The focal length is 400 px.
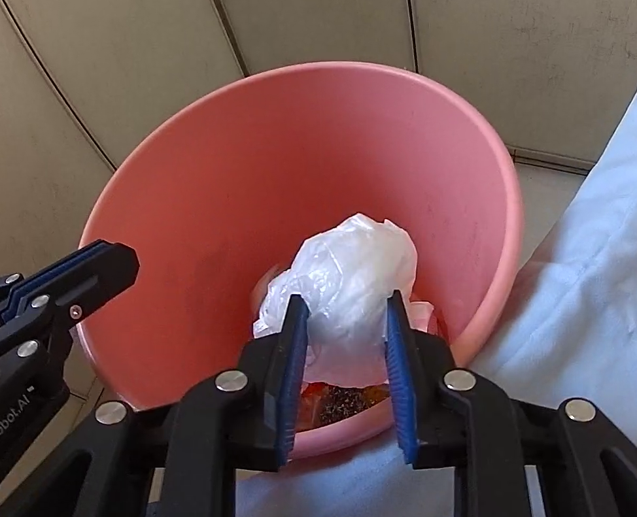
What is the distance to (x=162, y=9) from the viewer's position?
0.551m

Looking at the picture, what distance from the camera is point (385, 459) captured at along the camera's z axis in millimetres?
115

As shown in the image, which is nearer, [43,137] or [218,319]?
[218,319]

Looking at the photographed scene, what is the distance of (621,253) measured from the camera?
0.411 feet

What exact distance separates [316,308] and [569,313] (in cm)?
8.8

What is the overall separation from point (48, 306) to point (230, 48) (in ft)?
2.521

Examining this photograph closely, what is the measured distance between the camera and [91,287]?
0.130 m

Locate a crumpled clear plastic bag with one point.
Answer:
(356, 274)

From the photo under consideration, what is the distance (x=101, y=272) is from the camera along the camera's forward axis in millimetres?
140

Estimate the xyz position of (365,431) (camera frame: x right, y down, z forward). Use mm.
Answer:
(14, 55, 119)

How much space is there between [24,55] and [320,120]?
1.466 ft

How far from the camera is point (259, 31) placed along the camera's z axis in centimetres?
68.5

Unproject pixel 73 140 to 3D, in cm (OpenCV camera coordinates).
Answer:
(-36.7, -16.0, 49.8)

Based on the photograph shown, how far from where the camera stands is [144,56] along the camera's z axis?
1.838 ft

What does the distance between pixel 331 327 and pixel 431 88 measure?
0.480 ft

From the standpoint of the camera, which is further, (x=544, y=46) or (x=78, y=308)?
(x=544, y=46)

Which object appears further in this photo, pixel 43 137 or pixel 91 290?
pixel 43 137

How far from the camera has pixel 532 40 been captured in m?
0.477
